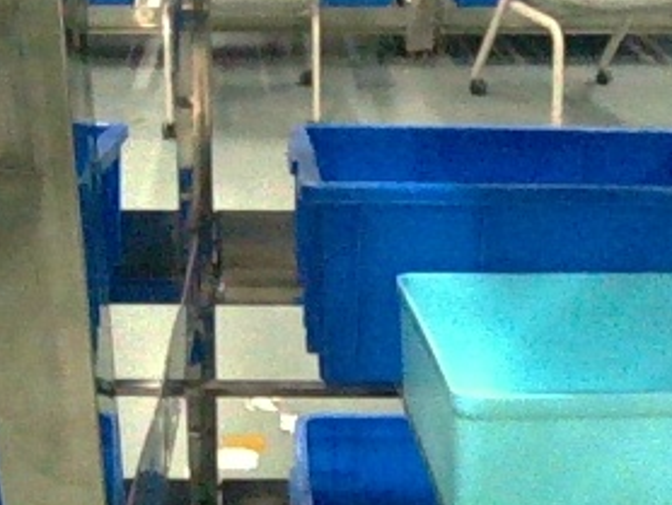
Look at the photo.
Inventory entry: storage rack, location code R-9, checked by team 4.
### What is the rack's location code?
The rack's location code is R-9.

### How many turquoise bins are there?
One

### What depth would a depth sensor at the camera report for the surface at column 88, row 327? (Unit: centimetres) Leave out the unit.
30.0

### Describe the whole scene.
Blue plastic bins sit on a metal rack, with a turquoise bin in front at the lower right. Metal posts stand on the left, and a pale floor is visible behind the rack. Light-coloured metal legs, some with dark feet or casters, stand in the background.

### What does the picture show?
It shows blue and turquoise plastic bins around a metal rack in an indoor space with a pale floor.

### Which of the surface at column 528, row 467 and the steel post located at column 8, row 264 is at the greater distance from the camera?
surface at column 528, row 467

